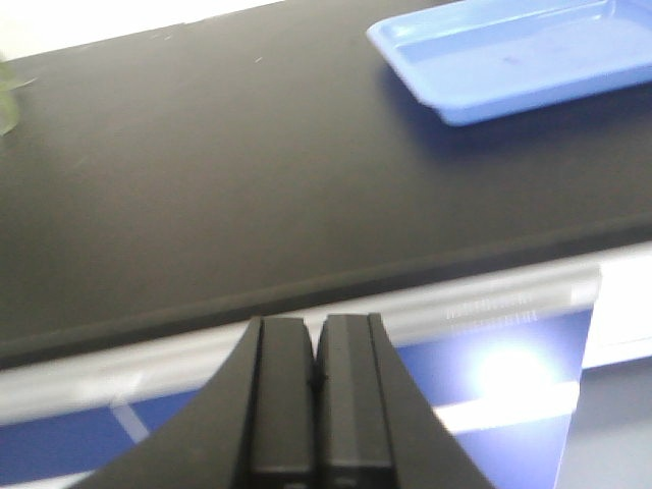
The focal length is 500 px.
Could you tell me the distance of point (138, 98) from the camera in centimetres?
63.0

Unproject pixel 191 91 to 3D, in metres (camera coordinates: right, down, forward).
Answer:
(-0.151, -0.161, 0.617)

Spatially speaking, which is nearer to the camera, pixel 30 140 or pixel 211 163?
pixel 211 163

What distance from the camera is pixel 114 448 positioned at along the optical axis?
0.428m

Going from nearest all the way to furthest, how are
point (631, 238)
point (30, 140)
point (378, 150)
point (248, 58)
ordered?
point (631, 238) < point (378, 150) < point (30, 140) < point (248, 58)

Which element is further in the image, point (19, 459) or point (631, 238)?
point (19, 459)

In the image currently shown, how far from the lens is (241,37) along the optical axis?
75.6 cm

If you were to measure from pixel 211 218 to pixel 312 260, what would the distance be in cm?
10.3

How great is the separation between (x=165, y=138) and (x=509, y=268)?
1.198 feet

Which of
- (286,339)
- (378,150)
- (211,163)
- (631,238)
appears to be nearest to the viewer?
(286,339)

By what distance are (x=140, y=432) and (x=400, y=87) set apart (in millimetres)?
399

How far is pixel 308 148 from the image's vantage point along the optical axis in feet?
1.467

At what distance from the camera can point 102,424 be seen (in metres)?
0.404

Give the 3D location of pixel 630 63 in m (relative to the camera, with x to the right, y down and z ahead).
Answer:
(0.247, -0.125, 0.395)

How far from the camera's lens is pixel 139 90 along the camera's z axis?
650 millimetres

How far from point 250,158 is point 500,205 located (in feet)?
0.725

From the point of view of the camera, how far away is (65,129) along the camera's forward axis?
0.589m

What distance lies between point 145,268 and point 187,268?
0.035 m

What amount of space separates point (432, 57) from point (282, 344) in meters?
0.516

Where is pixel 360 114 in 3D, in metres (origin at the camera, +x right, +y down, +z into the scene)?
(0.044, -0.104, 0.481)

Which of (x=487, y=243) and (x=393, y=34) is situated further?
(x=393, y=34)

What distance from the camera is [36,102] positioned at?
0.685 meters

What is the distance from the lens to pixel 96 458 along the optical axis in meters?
0.437
